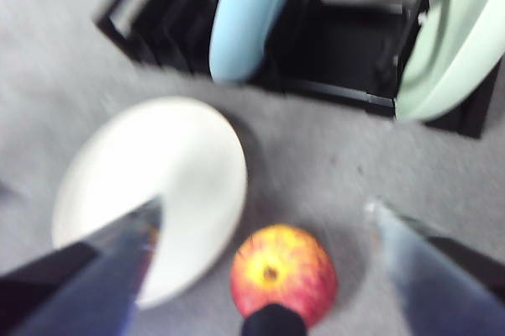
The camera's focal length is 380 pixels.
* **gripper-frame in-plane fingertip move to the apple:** 0.4 in to the right / 3.8 in down
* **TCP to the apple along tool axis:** 3.1 in
